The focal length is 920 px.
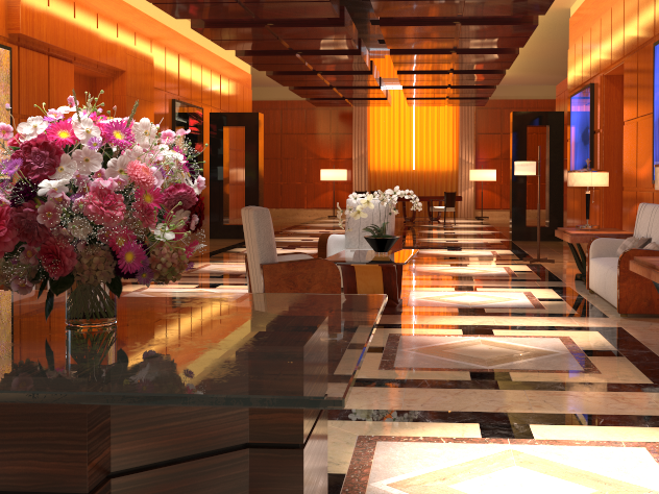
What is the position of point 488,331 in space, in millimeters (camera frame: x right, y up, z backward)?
(1218, -649, -7070)

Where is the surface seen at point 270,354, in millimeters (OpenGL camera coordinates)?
(-137, -252, -2190)

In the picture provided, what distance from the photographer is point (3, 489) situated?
2.00 metres

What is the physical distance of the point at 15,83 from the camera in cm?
1022

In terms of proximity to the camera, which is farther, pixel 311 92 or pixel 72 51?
pixel 311 92

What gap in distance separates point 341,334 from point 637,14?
9026 mm

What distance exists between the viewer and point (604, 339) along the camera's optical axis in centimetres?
672

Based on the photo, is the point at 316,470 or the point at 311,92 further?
the point at 311,92

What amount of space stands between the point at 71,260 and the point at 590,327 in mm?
5573

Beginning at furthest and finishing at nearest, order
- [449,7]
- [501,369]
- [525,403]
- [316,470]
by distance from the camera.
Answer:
1. [449,7]
2. [501,369]
3. [525,403]
4. [316,470]

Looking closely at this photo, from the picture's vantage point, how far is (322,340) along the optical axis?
2384 mm

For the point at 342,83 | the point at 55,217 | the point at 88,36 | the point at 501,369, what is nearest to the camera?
the point at 55,217

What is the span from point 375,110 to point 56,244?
2727 centimetres

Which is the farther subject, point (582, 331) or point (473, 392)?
point (582, 331)

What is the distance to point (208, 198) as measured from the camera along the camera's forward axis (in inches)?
744

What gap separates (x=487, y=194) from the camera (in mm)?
29102

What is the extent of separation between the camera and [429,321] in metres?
7.60

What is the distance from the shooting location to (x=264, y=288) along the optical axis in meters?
6.47

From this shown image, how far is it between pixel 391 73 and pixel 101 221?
23.8m

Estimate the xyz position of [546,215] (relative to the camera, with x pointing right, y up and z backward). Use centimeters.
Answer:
(425, 62, -1790)

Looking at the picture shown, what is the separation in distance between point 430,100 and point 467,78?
5239 mm

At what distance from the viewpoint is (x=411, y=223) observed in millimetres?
25002

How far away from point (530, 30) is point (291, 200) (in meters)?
17.6
